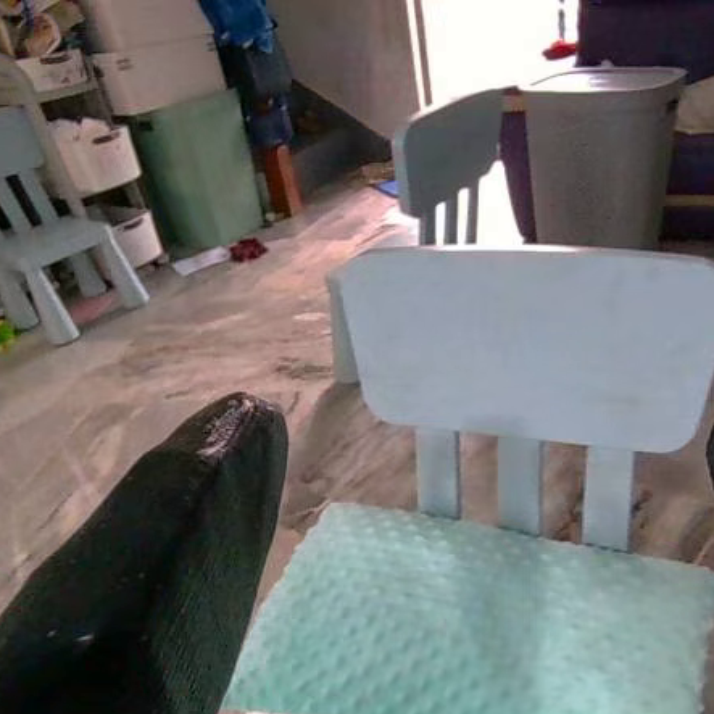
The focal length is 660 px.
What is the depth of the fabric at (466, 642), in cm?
59.7
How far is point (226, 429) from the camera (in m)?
0.09
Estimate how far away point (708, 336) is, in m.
0.56
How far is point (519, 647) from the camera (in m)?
0.55
